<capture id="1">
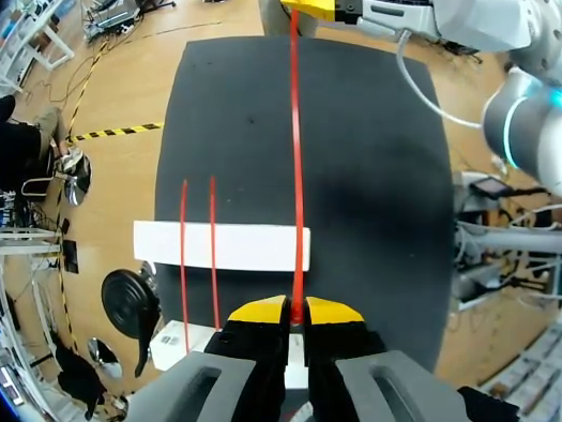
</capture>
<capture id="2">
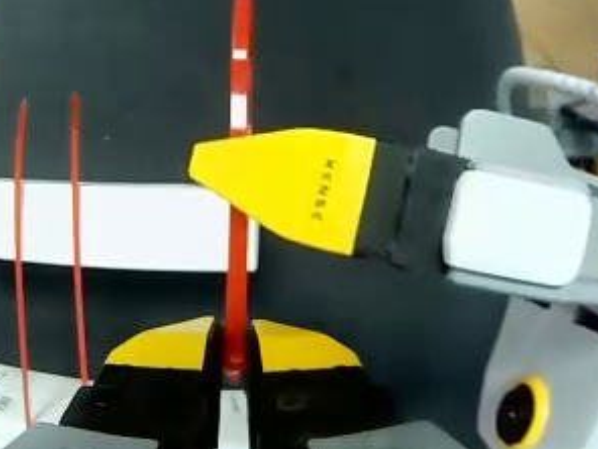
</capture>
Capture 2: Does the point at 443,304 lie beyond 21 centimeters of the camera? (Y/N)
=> Y
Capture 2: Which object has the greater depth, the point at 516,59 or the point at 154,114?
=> the point at 516,59
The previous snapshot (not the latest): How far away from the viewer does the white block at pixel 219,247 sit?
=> 31.3 centimeters
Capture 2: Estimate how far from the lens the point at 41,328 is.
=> 38.6 centimeters
